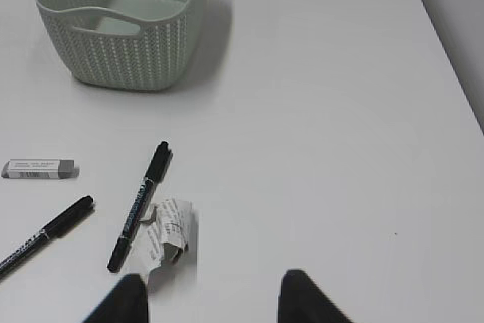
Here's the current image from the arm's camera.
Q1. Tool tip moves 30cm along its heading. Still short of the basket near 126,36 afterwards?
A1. yep

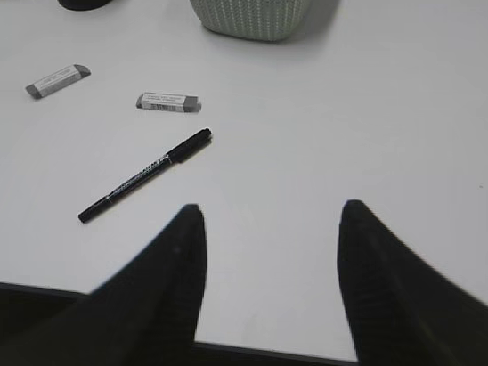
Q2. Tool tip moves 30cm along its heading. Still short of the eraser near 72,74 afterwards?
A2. yep

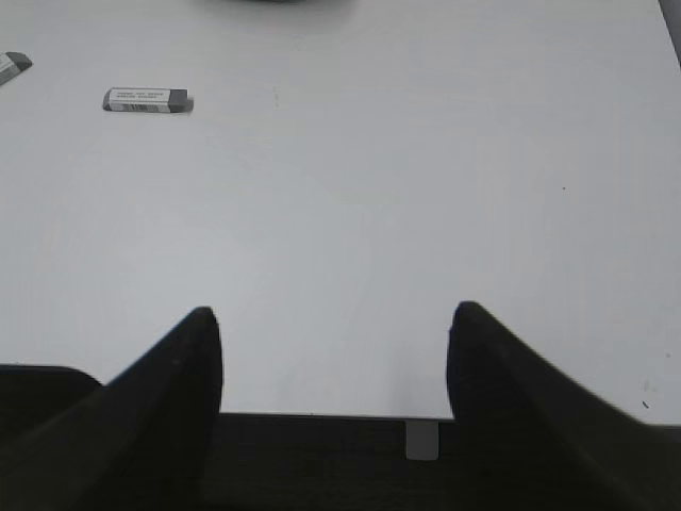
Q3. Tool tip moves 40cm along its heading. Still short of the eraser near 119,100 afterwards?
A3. nope

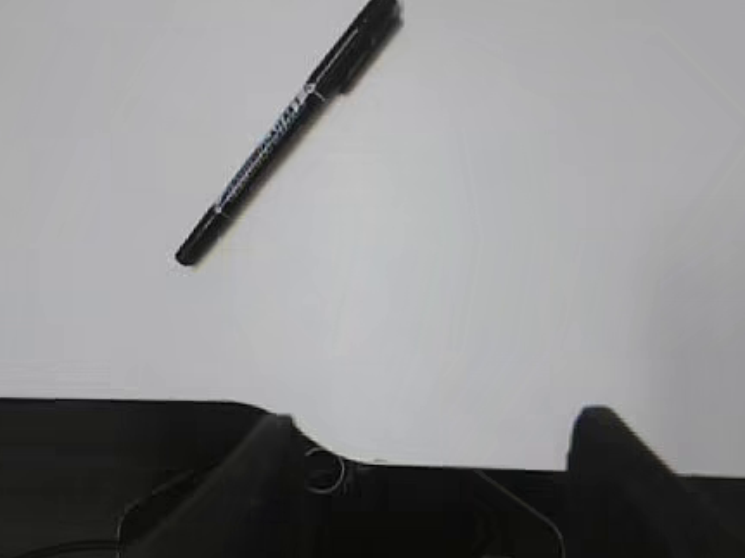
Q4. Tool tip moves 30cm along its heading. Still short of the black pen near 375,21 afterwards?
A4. nope

